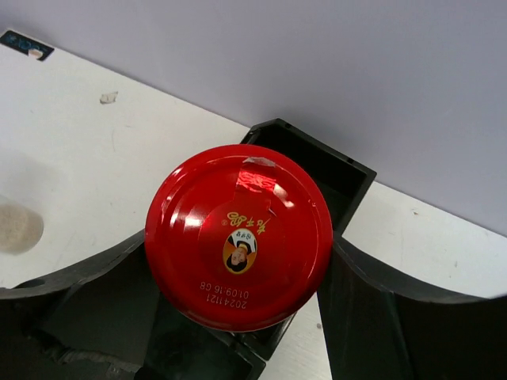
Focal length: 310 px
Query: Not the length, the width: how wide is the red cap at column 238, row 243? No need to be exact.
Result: 7 cm
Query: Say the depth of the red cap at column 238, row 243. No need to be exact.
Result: 11 cm
